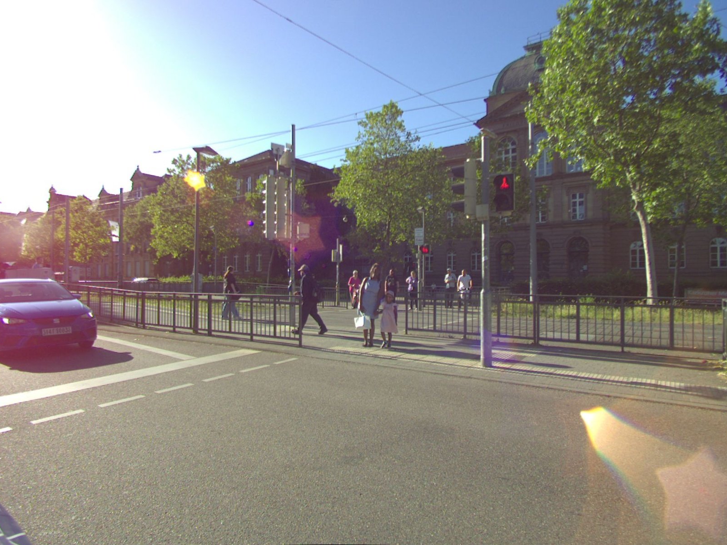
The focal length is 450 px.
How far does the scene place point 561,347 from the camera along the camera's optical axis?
8996 mm

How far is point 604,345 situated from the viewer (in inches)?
373

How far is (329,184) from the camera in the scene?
56.2 metres

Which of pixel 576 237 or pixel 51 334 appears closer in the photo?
pixel 51 334

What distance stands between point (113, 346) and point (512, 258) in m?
52.6

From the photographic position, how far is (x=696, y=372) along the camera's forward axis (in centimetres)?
674

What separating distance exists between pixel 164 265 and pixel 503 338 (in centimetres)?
7161

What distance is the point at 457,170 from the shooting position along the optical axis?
7111 millimetres

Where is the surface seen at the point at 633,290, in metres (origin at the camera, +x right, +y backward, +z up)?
(14.58, -25.41, -0.97)

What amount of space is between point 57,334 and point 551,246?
57325 millimetres

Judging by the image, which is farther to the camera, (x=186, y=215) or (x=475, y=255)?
(x=475, y=255)

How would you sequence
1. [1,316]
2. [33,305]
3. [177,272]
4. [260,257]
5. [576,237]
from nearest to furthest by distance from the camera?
[1,316] < [33,305] < [576,237] < [260,257] < [177,272]

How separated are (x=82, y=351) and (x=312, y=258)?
42.6 meters

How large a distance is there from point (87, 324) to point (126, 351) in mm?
951

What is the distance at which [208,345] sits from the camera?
939 centimetres

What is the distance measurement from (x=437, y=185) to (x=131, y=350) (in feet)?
89.3

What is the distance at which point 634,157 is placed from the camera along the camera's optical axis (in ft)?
50.9

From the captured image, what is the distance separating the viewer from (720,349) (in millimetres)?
9000

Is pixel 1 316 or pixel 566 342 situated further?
pixel 566 342

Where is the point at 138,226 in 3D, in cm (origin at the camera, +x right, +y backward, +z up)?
(-3170, -6203, 632)

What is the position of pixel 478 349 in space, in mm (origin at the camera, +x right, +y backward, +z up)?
(2157, -8723, -1424)

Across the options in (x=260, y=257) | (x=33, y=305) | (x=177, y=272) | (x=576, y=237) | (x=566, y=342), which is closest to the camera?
(x=33, y=305)

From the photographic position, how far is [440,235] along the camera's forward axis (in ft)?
112
